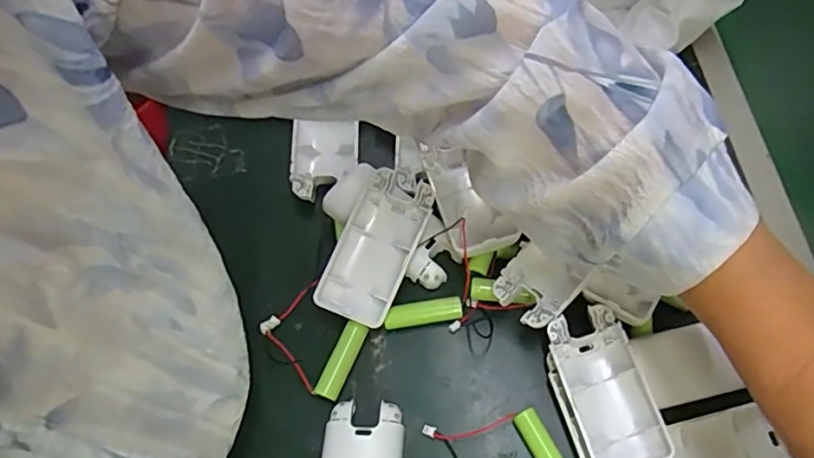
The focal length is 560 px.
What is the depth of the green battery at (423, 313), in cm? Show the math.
Edges: (385, 319), (463, 308)
True span ≈ 5.1 cm
Apparent span = √((463 − 385)² + (319 − 308)²) = 79 px
Depth = focal length × true span ÷ apparent span = 560 × 5.1 ÷ 79 = 36.2 cm
